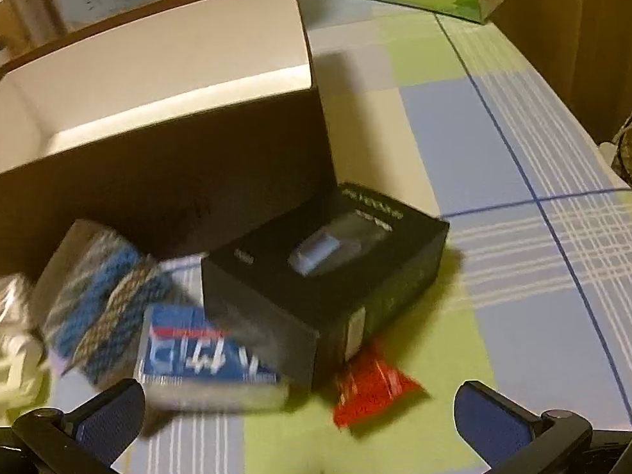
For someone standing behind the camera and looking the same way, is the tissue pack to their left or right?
Left
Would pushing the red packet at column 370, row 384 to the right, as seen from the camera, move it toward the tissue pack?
No
